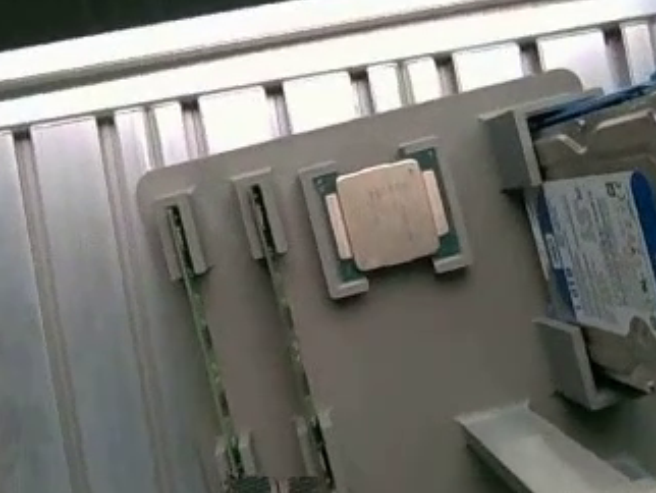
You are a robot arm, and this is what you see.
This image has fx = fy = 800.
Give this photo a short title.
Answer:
Computer parts in a grey holder
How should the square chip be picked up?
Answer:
Grip it gently by its opposite edges where the holder leaves them exposed, and lift it straight out.
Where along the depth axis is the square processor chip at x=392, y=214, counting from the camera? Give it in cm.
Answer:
35.4
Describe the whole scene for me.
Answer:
A grey holder board sits on a ribbed metal surface. It holds two thin green circuit boards standing on edge, a square metal-topped chip, and a hard drive with a blue and white label at the right. An empty-looking raised grey fixture is near the bottom right.
